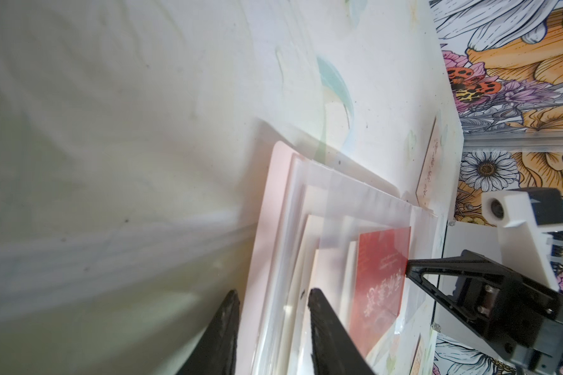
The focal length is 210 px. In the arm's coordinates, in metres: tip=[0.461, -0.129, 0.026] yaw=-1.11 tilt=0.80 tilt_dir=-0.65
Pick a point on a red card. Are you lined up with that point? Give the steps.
Red card: pixel (383, 247)
Spot straight below the gripper: (268, 296)
Error right in the picture ≈ 0.132 m
Error up in the picture ≈ -0.018 m (as if seen from straight overhead; perspective puts the point's pixel above the landing spot)
Picture right, in the arm's axes = (cos(yaw), sin(yaw)) = (cos(-1.11), sin(-1.11)) = (0.445, -0.896)
Picture up, in the arm's axes = (-sin(yaw), cos(yaw)) = (0.896, 0.445)
Move = error right * picture right + error up * picture up = 0.132 * (0.445, -0.896) + (-0.018) * (0.896, 0.445) = (0.043, -0.126) m
New position = tip + move = (0.461, -0.129) + (0.043, -0.126) = (0.504, -0.255) m
Length of the move = sqrt(0.043^2 + (-0.126)^2) = 0.133 m
Lined up (within 0.02 m)? 0.133 >= 0.02, so no
